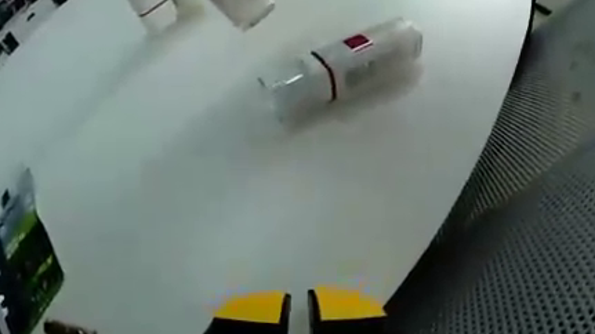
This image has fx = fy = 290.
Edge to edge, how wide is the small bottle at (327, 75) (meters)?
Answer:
About 0.036 m across.
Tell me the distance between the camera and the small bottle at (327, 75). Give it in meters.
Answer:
0.175 m from the camera.
